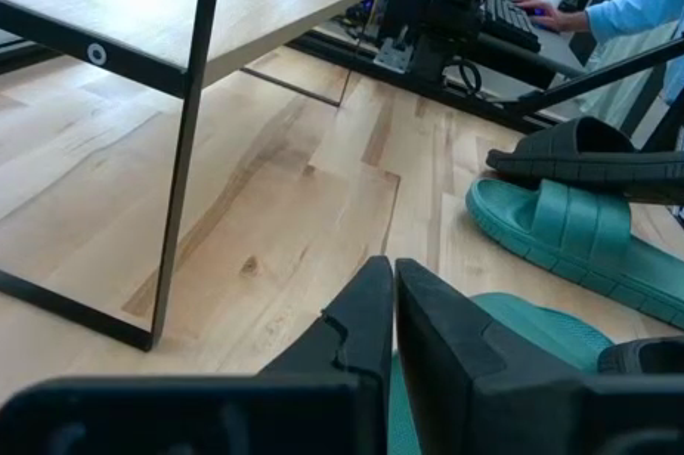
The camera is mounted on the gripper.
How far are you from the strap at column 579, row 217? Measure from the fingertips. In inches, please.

14.5 inches

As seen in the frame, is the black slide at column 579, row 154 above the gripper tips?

yes

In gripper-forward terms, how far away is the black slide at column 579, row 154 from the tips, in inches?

13.0 inches

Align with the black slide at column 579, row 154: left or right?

right

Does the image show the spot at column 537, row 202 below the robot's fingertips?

no

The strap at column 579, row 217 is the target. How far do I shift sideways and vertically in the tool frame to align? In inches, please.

right: 7.6 inches; down: 4.3 inches

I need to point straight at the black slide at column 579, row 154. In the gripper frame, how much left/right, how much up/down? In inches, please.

right: 7.9 inches; down: 2.3 inches

